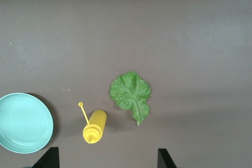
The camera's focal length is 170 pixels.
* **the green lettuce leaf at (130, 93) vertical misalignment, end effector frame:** 9 millimetres up.
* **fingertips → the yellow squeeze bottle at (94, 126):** 248 millimetres.
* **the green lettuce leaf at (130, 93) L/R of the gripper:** Right.
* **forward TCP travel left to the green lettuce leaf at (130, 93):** 362 millimetres.
